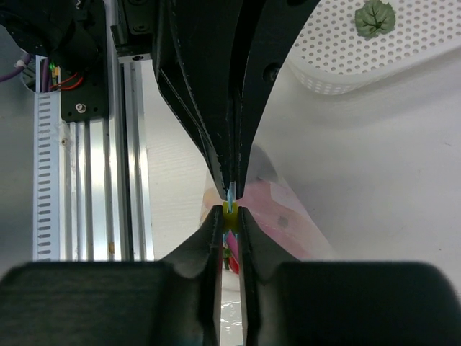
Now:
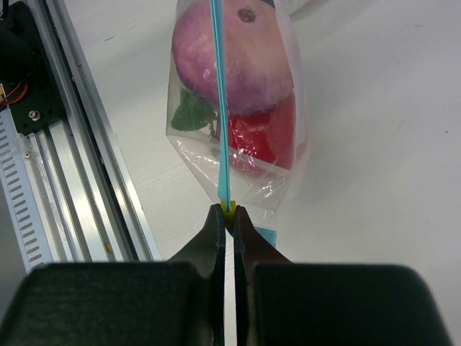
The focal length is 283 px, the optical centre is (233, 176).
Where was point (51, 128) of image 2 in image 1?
[91, 123]
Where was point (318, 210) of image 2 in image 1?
hidden
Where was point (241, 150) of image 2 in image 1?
hidden
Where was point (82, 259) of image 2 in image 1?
[86, 250]
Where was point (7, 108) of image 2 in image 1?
[58, 92]
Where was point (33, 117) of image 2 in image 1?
[79, 110]
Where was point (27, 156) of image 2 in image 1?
[63, 142]
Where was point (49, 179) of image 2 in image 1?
[76, 169]
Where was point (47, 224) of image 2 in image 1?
[63, 209]
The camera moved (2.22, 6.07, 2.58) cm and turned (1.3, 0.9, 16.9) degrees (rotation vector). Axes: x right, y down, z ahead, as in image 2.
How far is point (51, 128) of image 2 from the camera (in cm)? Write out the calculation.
Same point in image 1: (91, 123)
Lens distortion: small
Without the rotation = (91, 123) rotated by (-1.3, -0.9, -16.9) degrees = (77, 174)
Parallax in y = 174 - 128 = 46 px
Pixels from centre = 174 - 176 = -2 px
Depth = (focal length * move down - pixels from centre * move ahead) / parallax = (283 * 6.07 - (-2) * 2.58) / 46 = (1717.81 - (-5.16)) / 46 = 1722.97 / 46 = 37.5 cm
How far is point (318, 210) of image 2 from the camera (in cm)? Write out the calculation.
Same point in image 1: hidden, so can't triangulate
Estimated depth: about 31.5 cm
